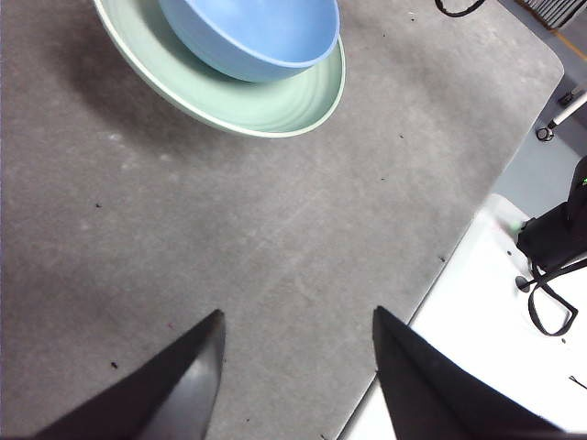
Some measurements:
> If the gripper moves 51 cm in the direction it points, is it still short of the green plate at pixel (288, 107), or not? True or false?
false
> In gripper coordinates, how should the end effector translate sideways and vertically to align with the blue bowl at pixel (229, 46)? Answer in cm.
5.1 cm to the left; 8.3 cm up
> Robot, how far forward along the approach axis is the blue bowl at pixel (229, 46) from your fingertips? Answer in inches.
8.4 in
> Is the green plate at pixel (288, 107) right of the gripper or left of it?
left
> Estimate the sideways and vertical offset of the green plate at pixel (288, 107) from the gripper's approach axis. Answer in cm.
1.2 cm to the left; 3.4 cm up
